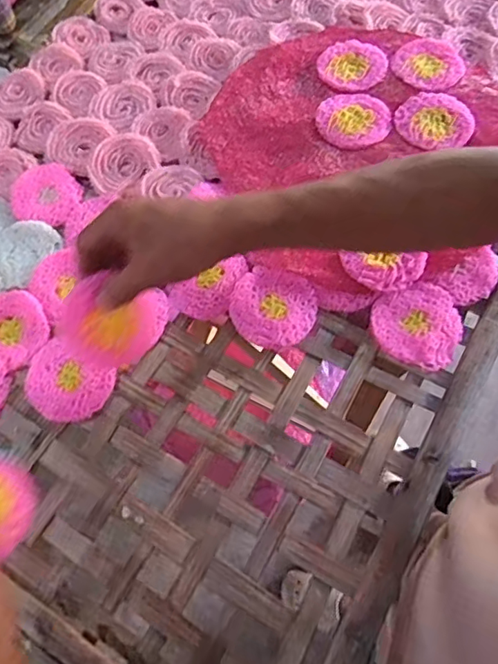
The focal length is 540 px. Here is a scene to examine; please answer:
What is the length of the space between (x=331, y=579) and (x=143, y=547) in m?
0.14

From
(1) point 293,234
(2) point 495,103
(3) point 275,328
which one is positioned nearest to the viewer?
(1) point 293,234

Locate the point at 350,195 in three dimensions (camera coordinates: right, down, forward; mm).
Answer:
(70, -98, 368)

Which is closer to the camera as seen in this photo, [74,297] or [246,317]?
[74,297]

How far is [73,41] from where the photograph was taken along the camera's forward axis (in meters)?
0.65

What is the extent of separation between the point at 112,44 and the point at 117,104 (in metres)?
0.11

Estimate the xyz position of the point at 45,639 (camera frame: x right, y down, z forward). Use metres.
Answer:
(-0.148, 0.215, 0.425)

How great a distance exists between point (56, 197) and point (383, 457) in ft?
1.34

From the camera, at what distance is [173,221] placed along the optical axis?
36.8 centimetres

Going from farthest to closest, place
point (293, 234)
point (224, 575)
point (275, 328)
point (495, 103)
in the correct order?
1. point (495, 103)
2. point (275, 328)
3. point (224, 575)
4. point (293, 234)

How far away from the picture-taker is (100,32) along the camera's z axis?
0.66 meters

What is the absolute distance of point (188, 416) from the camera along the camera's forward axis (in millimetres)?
479

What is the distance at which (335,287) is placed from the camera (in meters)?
0.50

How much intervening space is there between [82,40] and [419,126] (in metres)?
0.44

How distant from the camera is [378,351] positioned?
48.8 cm

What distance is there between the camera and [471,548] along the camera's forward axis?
16.35 inches

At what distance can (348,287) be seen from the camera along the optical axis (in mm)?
500

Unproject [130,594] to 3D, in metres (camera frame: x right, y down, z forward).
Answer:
(-0.090, 0.189, 0.436)

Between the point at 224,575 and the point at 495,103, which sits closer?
the point at 224,575

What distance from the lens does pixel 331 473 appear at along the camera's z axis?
457 mm

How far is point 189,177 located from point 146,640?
0.41 meters

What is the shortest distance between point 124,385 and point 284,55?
0.42 meters
